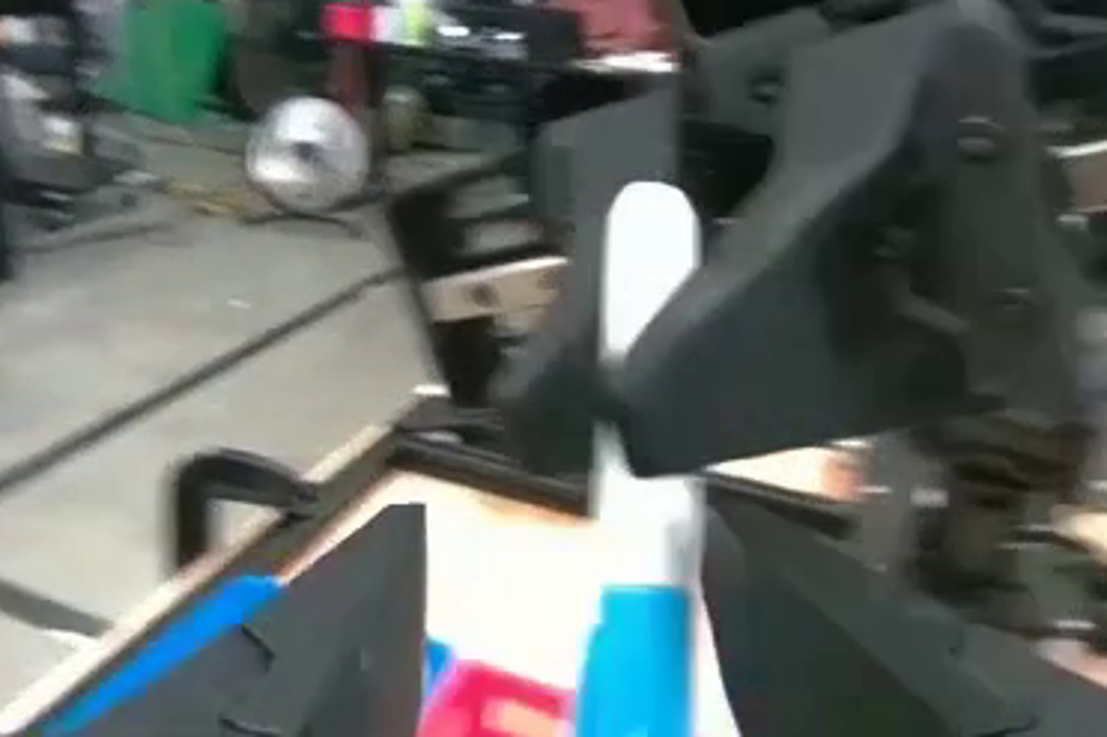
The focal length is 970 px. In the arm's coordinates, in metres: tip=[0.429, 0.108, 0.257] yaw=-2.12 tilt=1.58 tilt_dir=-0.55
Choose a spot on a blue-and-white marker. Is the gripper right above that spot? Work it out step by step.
Blue-and-white marker: pixel (637, 643)
Going straight down, the gripper lands at: (574, 573)
Error right in the image ≈ 0.007 m
Error up in the image ≈ -0.005 m
Image right, in the arm's axes = (cos(yaw), sin(yaw)) = (cos(-2.12), sin(-2.12)) = (-0.522, -0.853)
Image up, in the arm's axes = (-sin(yaw), cos(yaw)) = (0.853, -0.522)
Move = error right · image right + error up · image up = 0.007 · (-0.522, -0.853) + (-0.005) · (0.853, -0.522) = (-0.008, -0.003) m
Goal = tip + move = (0.429, 0.108) + (-0.008, -0.003) = (0.421, 0.105) m
Distance to move = √((-0.008)² + (-0.003)²) = 0.009 m
Lined up (within 0.02 m)? 0.009 < 0.02, so yes
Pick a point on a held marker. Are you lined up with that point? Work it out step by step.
Held marker: pixel (640, 702)
Going straight down, the gripper lands at: (574, 573)
Error right in the image ≈ 0.007 m
Error up in the image ≈ -0.008 m
Image right, in the arm's axes = (cos(yaw), sin(yaw)) = (cos(-2.12), sin(-2.12)) = (-0.522, -0.853)
Image up, in the arm's axes = (-sin(yaw), cos(yaw)) = (0.853, -0.522)
Move = error right · image right + error up · image up = 0.007 · (-0.522, -0.853) + (-0.008) · (0.853, -0.522) = (-0.010, -0.002) m
Goal = tip + move = (0.429, 0.108) + (-0.010, -0.002) = (0.419, 0.106) m
Distance to move = √((-0.010)² + (-0.002)²) = 0.010 m
Lined up (within 0.02 m)? 0.010 < 0.02, so yes
